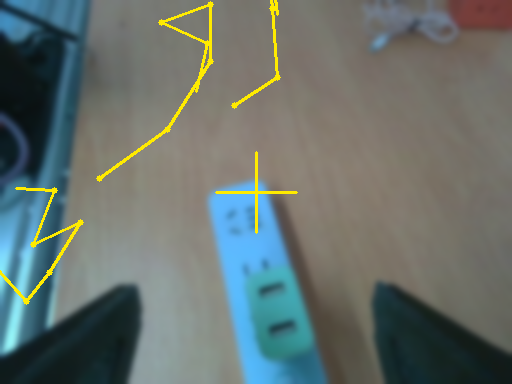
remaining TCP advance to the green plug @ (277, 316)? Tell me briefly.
3.4 cm along the approach axis.

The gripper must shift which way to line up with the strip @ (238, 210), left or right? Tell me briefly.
Left!

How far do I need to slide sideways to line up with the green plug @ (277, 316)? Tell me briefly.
From here, 1.0 cm right.

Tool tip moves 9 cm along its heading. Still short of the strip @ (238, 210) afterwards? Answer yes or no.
yes

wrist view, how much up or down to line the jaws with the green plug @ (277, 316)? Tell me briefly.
I'd say 4.4 cm down.

